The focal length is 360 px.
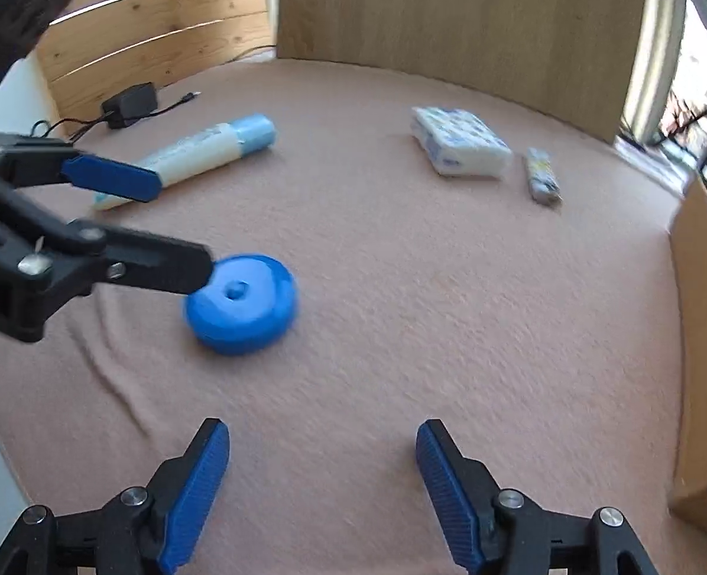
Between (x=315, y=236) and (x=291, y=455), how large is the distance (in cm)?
11.6

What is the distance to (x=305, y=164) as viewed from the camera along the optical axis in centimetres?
25.3

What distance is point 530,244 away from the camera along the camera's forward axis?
0.199 metres

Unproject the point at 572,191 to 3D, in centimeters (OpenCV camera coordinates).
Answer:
(17.7, -8.1, 25.0)

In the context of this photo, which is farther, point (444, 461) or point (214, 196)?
point (214, 196)

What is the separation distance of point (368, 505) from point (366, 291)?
9.4 cm

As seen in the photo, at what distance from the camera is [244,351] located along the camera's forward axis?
14.2 cm

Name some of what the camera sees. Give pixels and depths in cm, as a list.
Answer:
- disc (241, 311): 14.1 cm

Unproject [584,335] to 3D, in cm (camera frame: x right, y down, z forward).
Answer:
(11.6, 2.0, 15.5)

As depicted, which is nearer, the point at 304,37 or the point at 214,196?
the point at 214,196

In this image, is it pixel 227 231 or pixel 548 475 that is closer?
pixel 548 475

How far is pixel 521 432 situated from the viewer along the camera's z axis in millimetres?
123

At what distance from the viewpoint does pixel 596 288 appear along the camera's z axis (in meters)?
0.177

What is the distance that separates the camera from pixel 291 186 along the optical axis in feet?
0.760

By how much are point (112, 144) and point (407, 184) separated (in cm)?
32.6

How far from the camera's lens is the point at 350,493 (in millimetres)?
108

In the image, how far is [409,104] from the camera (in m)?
0.355

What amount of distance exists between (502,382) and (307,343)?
0.083 m
